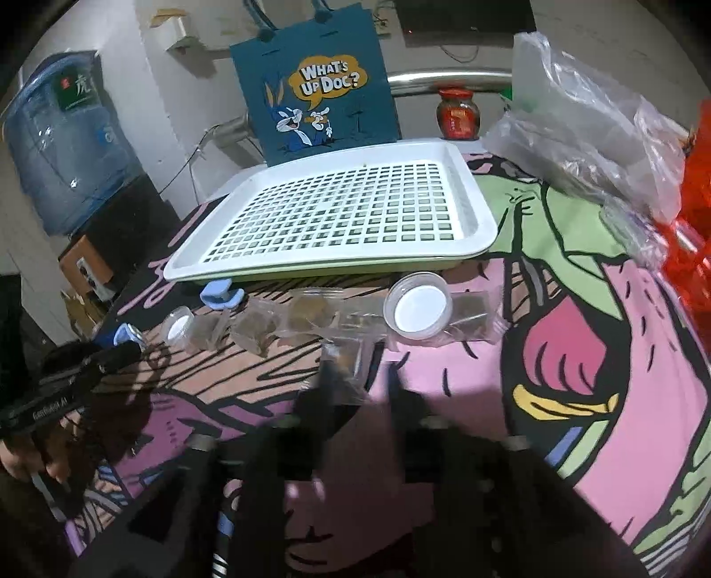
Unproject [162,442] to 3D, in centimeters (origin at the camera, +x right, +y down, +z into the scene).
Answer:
(-14.4, 10.6, 14.2)

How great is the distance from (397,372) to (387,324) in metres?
0.03

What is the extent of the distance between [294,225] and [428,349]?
194 mm

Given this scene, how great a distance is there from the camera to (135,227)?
1.362 feet

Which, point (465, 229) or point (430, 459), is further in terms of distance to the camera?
point (465, 229)

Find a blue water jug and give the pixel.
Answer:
[61, 142]

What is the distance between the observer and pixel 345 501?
0.11 meters

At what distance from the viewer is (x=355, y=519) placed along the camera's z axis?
99 mm

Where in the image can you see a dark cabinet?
[119, 213]

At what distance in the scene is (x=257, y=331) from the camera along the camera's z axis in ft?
0.58

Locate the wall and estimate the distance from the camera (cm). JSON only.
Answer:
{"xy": [186, 133], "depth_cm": 43.5}

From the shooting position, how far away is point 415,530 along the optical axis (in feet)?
0.29

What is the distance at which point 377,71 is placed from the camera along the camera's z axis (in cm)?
33.3

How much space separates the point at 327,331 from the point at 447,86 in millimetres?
529

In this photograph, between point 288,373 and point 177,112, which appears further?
point 177,112

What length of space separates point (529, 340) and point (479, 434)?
0.216 feet

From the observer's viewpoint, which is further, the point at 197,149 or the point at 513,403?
the point at 197,149

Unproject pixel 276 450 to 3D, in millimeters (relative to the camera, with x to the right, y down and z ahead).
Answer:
(-25, 46, 72)

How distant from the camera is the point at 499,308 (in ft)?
0.54

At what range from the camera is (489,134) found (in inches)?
12.60
